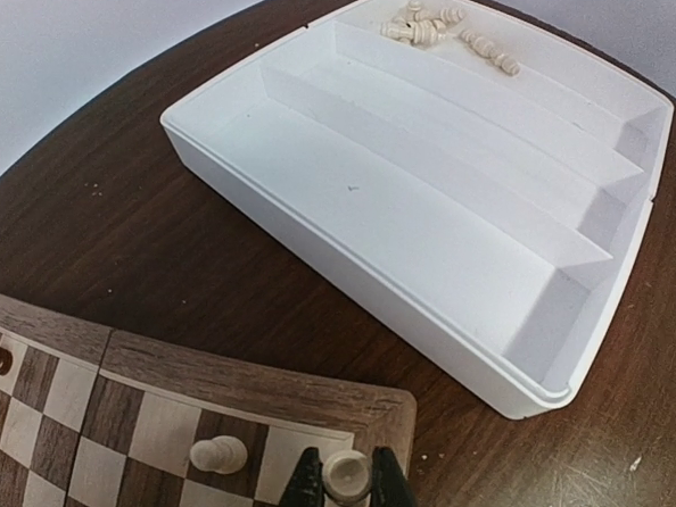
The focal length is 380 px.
Verify: the spot at pixel column 511, row 284 has smaller depth from the camera than the spot at pixel column 321, row 207.
yes
What's the range from the camera to the spot at pixel column 633, row 289, in centimetres?
17.8
What's the distance to the spot at pixel column 640, row 41 from the camera position, in centimetres?
28.8
Range to the spot at pixel column 313, row 183, in centimetres?
22.6
From the camera, how far is the spot at pixel column 628, row 149, in centimetres?
22.9
